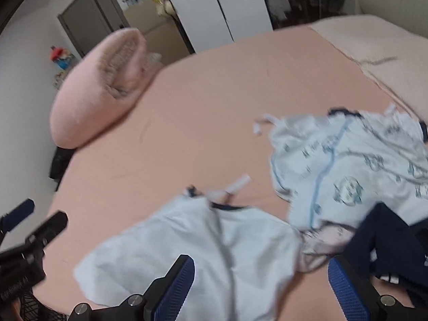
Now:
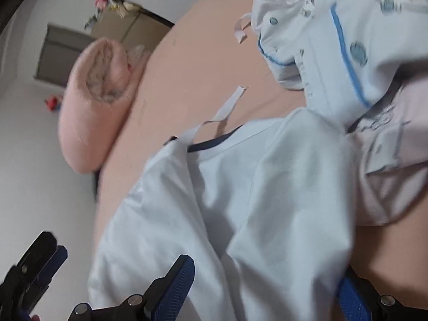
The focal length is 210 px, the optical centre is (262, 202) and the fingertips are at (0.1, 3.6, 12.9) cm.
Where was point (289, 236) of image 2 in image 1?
[270, 267]
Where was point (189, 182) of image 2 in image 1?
[217, 228]
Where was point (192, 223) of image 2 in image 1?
[220, 254]
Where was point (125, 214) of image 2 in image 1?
[164, 229]
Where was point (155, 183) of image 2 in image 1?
[200, 222]
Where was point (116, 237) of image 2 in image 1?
[151, 241]
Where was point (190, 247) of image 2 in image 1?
[215, 263]
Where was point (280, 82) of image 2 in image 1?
[275, 191]
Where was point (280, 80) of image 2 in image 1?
[277, 191]
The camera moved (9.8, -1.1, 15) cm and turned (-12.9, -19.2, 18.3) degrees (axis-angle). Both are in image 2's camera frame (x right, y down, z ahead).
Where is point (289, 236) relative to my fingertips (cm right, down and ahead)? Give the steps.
In image 1: (270, 267)
Lens distortion: small
With the camera's turn undone = (270, 267) rotated by (12.9, 19.2, -18.3) degrees = (355, 204)
Parallax in x = 355 − 289 = 66 px
Pixels from centre = 355 − 262 = 93 px
Depth = (focal length × move right − pixels from centre × move ahead) / parallax = (210 × 9.8 − 93 × 15) / 66 = (2058 − 1395) / 66 = 663 / 66 = 10.0 cm
Right of the camera = (x − centre x) × depth / focal length = (289 − 262) × 10.0 / 210 = 1.3 cm
Down from the camera = (y − centre y) × depth / focal length = (236 − 202) × 10.0 / 210 = 1.6 cm
From the fingertips = (right, down, depth) − fingertips = (1.3, 1.6, 10.0) − (0.1, 3.6, 12.9) = (1.2, -2.0, -2.9) cm
Would the fingertips close on that exact spot? no
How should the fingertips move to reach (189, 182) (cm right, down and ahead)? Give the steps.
In image 1: (217, 228)
Lens distortion: small
With the camera's turn undone = (217, 228) rotated by (12.9, 19.2, -18.3) degrees = (290, 182)
Parallax in x = 290 − 189 = 101 px
Pixels from centre = 290 − 262 = 28 px
Depth = (focal length × move right − pixels from centre × move ahead) / parallax = (210 × 9.8 − 28 × 15) / 101 = (2058 − 420) / 101 = 1638 / 101 = 16.2 cm
Right of the camera ≈ -5.9 cm
Down from the camera ≈ -1.6 cm
From the fingertips = (right, down, depth) − fingertips = (-5.9, -1.6, 16.2) − (0.1, 3.6, 12.9) = (-6.0, -5.2, 3.3) cm
Would the fingertips close on that exact spot? no
